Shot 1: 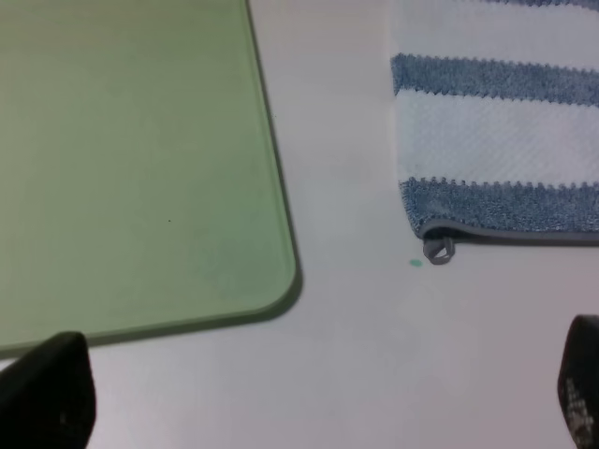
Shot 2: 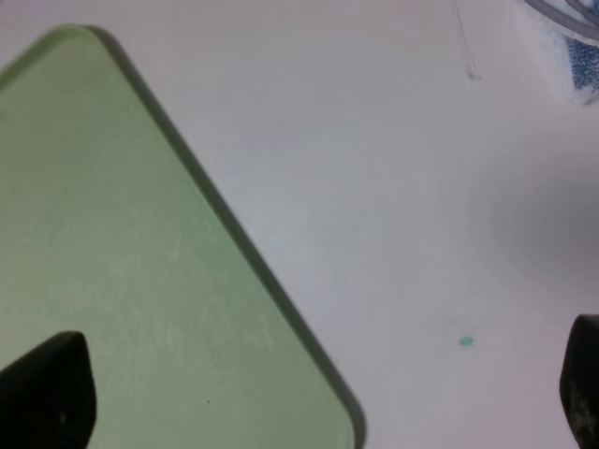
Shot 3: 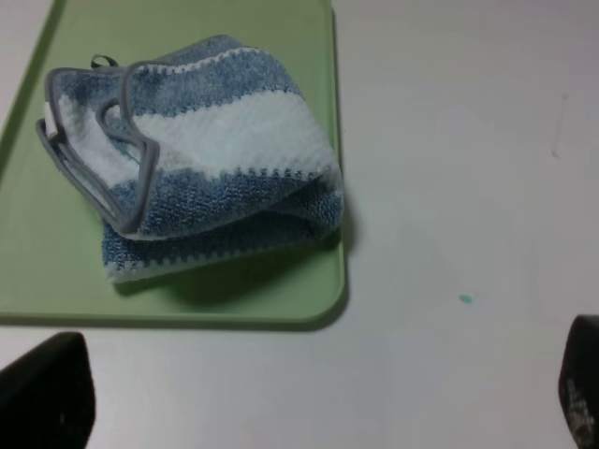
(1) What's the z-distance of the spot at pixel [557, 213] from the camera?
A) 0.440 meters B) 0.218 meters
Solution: A)
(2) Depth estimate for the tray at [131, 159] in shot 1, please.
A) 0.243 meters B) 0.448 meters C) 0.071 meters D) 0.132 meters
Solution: B)
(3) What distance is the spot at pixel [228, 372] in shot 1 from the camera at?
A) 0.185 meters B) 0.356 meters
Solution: B)
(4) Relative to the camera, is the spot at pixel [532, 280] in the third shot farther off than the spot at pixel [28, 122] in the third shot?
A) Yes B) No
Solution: B)
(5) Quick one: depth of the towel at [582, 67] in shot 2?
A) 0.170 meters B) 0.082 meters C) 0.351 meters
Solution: C)
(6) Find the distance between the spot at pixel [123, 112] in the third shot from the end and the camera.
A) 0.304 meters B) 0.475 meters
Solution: B)
